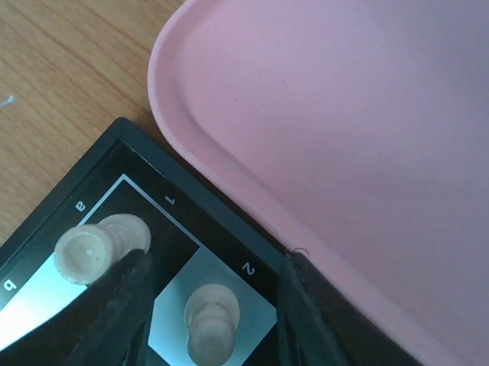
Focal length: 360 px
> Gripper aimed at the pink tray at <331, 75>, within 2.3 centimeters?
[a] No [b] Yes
a
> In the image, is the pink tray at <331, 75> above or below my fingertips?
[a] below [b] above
b
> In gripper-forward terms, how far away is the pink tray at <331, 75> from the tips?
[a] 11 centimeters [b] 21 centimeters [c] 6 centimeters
c
